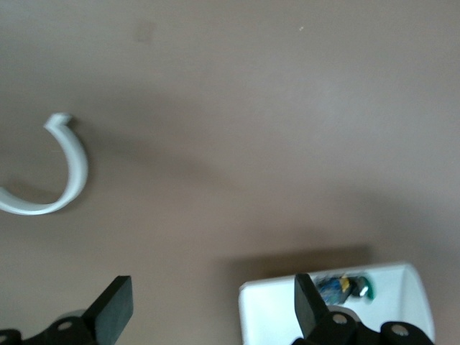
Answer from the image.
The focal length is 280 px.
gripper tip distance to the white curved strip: 43.4 centimetres.
